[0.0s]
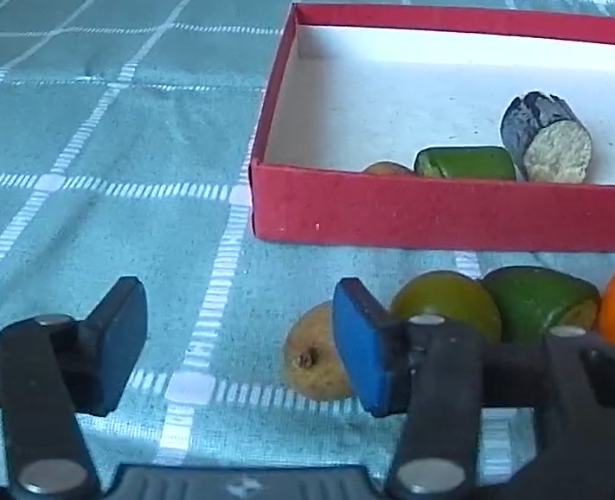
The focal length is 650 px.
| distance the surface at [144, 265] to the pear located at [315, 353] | 8.8 centimetres |
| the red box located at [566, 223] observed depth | 22.8 centimetres |
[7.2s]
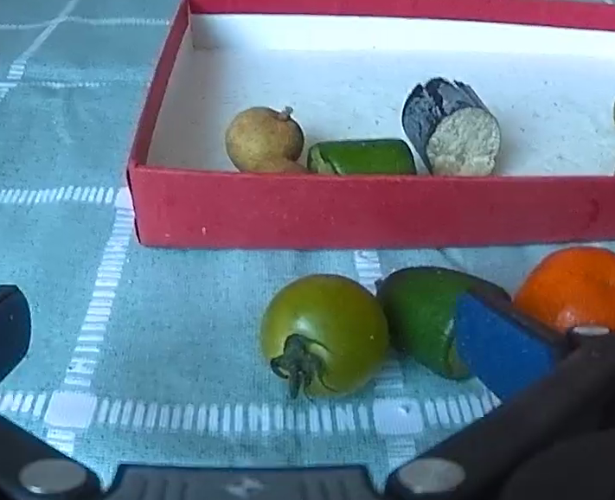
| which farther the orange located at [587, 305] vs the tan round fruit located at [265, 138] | the tan round fruit |
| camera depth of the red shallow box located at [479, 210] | 21.9 centimetres |
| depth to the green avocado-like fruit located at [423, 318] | 17.9 centimetres |
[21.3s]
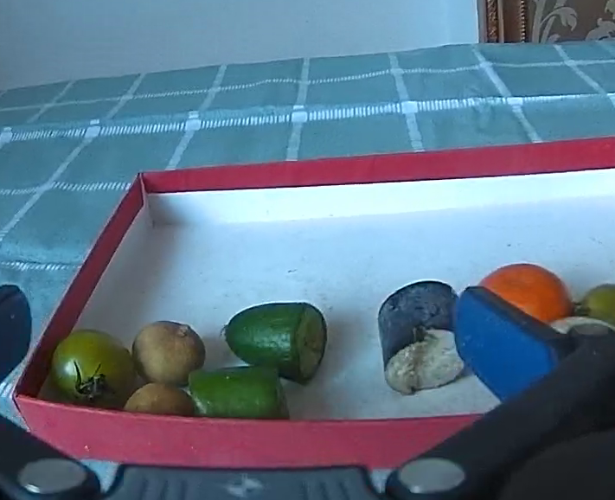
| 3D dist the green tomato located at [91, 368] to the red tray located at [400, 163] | 21.0 centimetres |
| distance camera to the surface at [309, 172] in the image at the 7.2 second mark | 22.6 centimetres |
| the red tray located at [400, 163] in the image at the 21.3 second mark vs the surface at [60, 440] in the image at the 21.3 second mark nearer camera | the surface at [60, 440] in the image at the 21.3 second mark |
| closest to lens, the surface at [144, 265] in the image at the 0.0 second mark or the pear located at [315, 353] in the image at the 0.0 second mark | the pear located at [315, 353] in the image at the 0.0 second mark |
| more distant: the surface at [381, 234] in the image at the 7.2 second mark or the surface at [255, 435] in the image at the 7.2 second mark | the surface at [381, 234] in the image at the 7.2 second mark |
